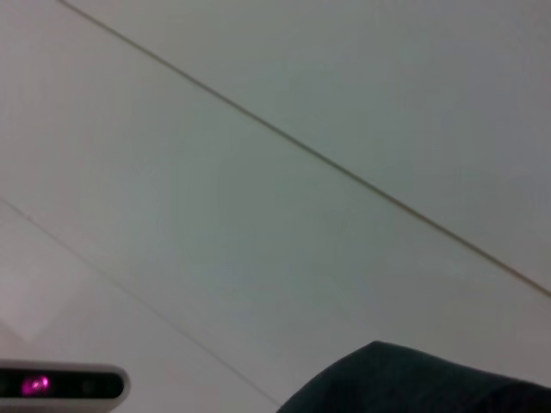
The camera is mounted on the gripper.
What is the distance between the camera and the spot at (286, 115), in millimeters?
I'd say 394mm.
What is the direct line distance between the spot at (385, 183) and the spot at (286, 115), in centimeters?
Somewhere around 9.0cm.
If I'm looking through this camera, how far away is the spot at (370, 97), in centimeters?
About 35.8cm from the camera.
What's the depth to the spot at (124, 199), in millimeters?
Its depth is about 533mm.
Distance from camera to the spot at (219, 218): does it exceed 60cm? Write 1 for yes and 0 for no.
0
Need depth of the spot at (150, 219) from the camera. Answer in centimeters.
Roughly 53.4cm from the viewpoint.
